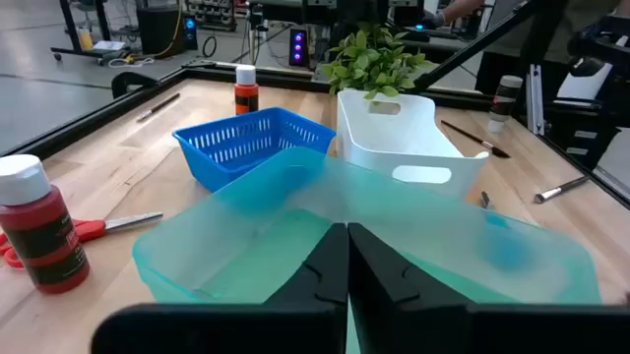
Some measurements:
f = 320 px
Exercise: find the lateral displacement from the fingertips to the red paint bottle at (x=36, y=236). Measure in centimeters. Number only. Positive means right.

-19.4

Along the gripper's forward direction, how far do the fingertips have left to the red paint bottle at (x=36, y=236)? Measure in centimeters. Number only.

8.3

